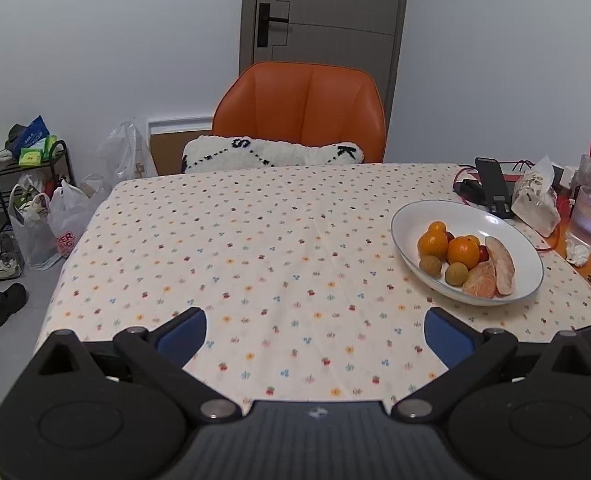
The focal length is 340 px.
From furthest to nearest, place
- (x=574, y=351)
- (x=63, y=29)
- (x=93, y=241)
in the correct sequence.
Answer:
(x=63, y=29), (x=93, y=241), (x=574, y=351)

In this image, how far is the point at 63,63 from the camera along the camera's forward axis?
1.268m

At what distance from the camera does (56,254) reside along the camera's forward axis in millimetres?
1393

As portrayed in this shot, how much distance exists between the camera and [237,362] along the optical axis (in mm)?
276

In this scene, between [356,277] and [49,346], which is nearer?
[49,346]

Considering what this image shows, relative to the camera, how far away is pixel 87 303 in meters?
0.311

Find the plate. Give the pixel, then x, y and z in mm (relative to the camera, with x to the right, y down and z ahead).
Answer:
[514, 236], at (301, -3, 393)

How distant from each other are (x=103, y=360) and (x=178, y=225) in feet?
1.243

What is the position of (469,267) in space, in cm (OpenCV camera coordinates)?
(20.8, 3.4, 36.3)

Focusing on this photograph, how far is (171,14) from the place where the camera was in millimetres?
1308

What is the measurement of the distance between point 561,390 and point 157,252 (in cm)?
41.1

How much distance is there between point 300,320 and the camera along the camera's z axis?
0.319 metres

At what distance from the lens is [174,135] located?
1.603m

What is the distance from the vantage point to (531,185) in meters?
0.481

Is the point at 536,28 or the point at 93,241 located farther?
the point at 536,28

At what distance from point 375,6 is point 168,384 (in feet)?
6.446

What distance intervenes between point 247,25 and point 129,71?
64.5 cm

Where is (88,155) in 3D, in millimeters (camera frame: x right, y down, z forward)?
(-1177, -463, 1593)
